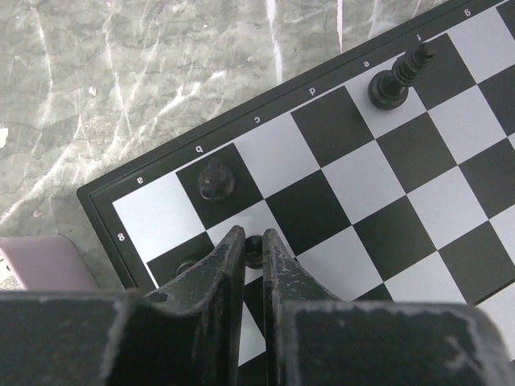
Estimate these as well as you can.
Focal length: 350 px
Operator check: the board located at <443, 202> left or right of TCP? In the photo, the board located at <443, 202> is found to the right of the gripper.
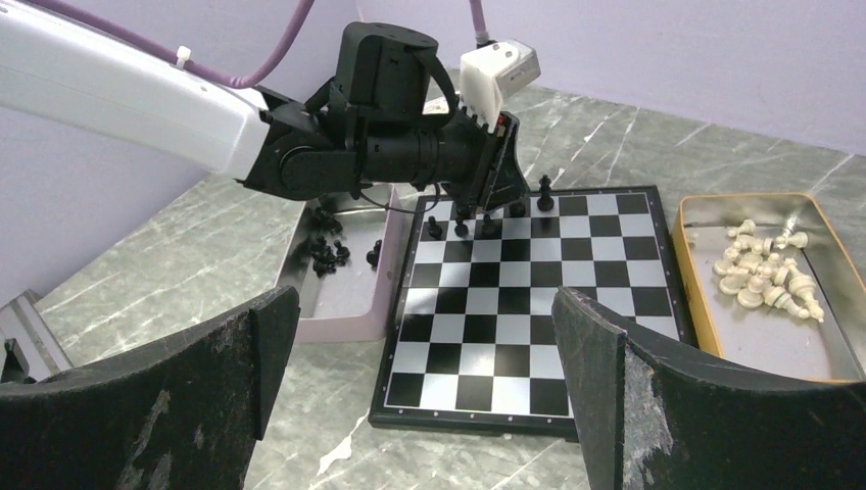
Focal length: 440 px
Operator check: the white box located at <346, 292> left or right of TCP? In the photo, the white box located at <346, 292> is found to the left of the gripper.
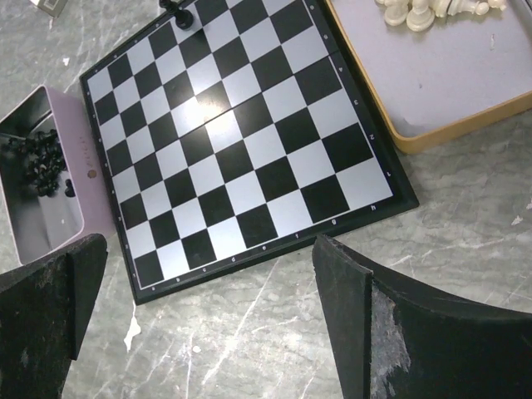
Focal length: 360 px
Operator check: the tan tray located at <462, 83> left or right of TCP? In the photo, the tan tray located at <462, 83> is found to the right of the gripper.
